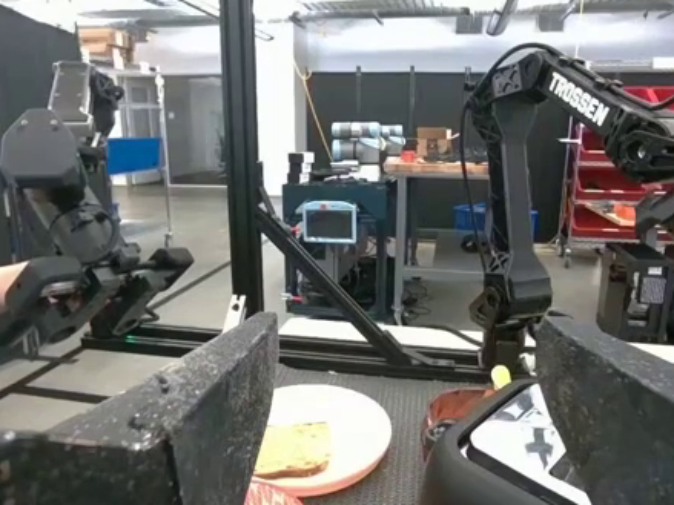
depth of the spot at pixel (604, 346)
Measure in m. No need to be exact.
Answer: I'd say 0.08 m.
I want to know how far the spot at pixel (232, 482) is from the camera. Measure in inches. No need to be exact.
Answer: 3 in or so.
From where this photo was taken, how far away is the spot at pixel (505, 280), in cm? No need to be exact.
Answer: I'd say 60 cm.
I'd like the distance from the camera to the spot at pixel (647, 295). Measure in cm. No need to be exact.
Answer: That's 239 cm.
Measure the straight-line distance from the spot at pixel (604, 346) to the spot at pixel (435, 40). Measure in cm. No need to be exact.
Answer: I get 468 cm.
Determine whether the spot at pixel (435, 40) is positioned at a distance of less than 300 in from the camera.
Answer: Yep.
